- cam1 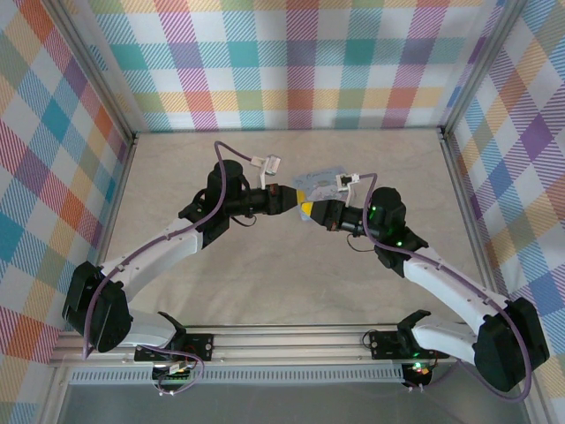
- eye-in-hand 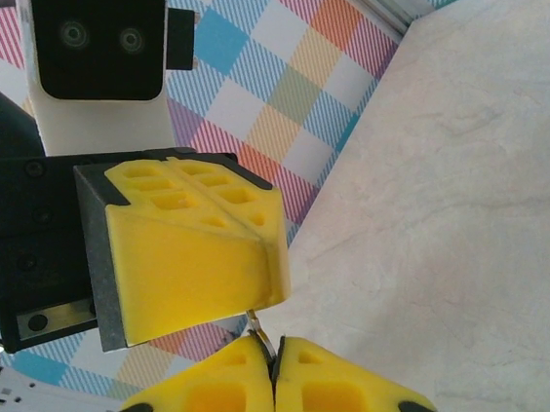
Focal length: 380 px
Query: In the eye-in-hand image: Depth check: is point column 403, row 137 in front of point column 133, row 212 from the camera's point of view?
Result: No.
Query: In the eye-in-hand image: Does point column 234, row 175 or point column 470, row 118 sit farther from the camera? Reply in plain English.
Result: Comparing point column 470, row 118 and point column 234, row 175, the more distant object is point column 470, row 118.
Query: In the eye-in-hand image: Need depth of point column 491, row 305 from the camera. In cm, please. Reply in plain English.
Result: The range from the camera to point column 491, row 305 is 33.7 centimeters.
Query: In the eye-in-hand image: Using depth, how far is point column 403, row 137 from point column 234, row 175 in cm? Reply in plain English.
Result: Measured point to point, point column 403, row 137 and point column 234, row 175 are 51.6 centimeters apart.
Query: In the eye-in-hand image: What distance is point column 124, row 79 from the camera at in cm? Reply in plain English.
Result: Seen from the camera, point column 124, row 79 lies at a depth of 13.9 centimeters.
